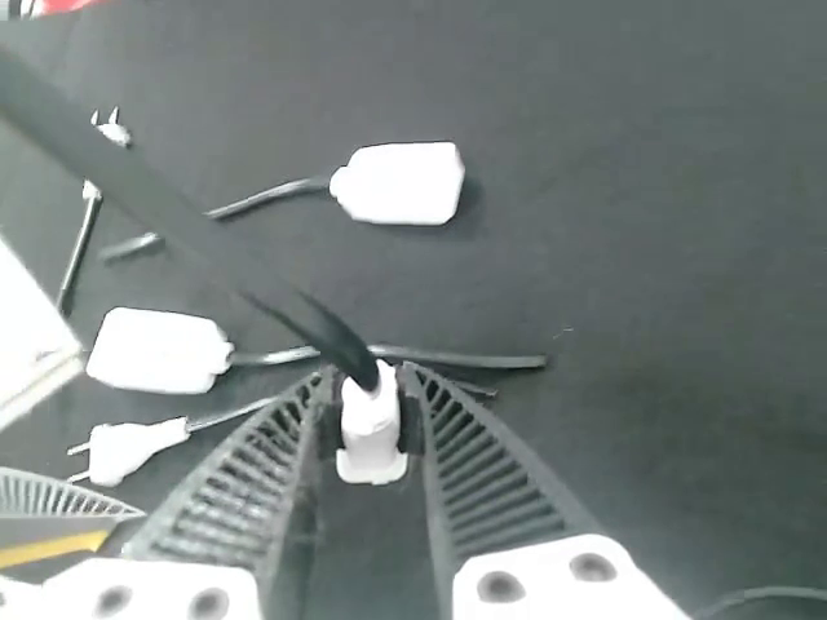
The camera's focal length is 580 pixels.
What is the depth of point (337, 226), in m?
0.27
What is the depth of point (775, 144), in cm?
24.3
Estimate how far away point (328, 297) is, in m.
0.25
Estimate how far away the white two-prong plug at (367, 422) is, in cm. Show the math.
Physical size ~ 1.2 cm
Edge pixels: (341, 422), (401, 422)
Apparent size = 401 - 341 = 60 px
Distance from the camera = focal length * physical size / apparent size = 580 * 1.2 / 60 = 11.6 cm
